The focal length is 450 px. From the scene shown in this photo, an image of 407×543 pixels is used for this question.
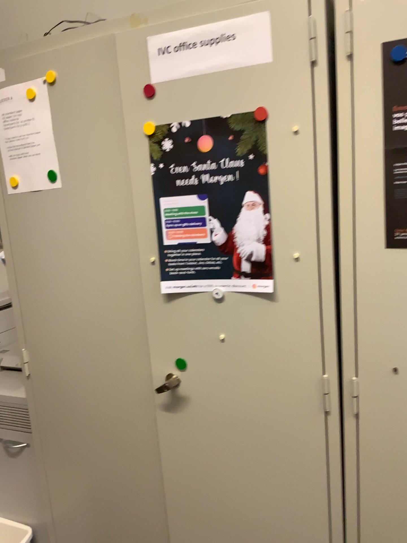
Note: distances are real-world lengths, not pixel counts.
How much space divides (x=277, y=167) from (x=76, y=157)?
1.83 ft

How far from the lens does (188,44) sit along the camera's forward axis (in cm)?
105

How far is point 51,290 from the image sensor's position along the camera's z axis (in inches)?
53.8

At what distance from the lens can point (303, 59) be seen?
3.22 ft

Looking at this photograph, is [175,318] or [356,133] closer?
[356,133]

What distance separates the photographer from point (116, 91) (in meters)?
1.14

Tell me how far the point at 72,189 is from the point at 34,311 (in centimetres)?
42

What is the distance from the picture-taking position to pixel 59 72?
4.00 feet

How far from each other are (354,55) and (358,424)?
83 cm

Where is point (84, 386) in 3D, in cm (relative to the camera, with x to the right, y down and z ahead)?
(-36, 37, 138)

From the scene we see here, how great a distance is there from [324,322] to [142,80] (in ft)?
2.39

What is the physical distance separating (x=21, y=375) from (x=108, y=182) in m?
0.87

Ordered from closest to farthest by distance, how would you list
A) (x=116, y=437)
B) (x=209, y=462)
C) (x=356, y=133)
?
(x=356, y=133), (x=209, y=462), (x=116, y=437)

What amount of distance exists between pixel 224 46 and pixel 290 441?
97 cm

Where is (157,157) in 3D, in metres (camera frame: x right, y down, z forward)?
(-0.11, -0.27, 1.13)

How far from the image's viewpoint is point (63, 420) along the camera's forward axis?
4.74 feet

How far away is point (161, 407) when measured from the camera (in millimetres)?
1270

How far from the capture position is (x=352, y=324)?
3.43 feet

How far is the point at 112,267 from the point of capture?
1.25 meters

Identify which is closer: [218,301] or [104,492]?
[218,301]

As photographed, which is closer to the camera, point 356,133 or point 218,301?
point 356,133

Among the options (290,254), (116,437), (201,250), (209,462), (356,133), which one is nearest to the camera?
(356,133)

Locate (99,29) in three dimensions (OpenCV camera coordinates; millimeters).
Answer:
(-261, -597, 1147)
